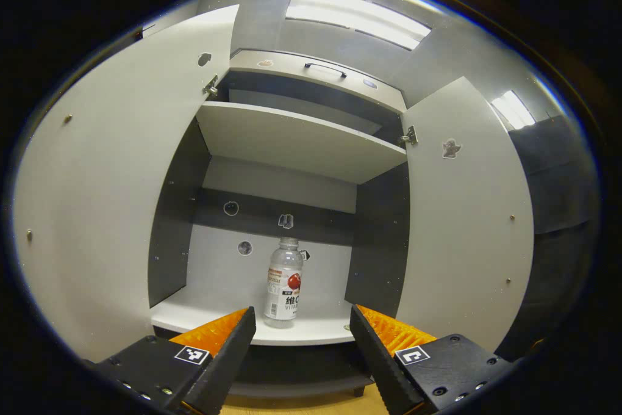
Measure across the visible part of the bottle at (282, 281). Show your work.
Real size ≈ 6.1 cm
Opposite edges: (267, 280), (301, 284)
Size in pixels = sqrt((301 - 267)^2 + (284 - 280)^2) = 34 px
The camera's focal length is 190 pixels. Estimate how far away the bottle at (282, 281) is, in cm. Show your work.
Depth = focal length * real size / size in pixels = 190 * 6.1 / 34 = 34.1 cm
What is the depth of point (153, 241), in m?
0.26
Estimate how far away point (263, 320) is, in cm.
35.8
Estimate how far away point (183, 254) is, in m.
0.43
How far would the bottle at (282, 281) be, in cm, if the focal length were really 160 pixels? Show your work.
Depth = focal length * real size / size in pixels = 160 * 6.1 / 34 = 28.7 cm
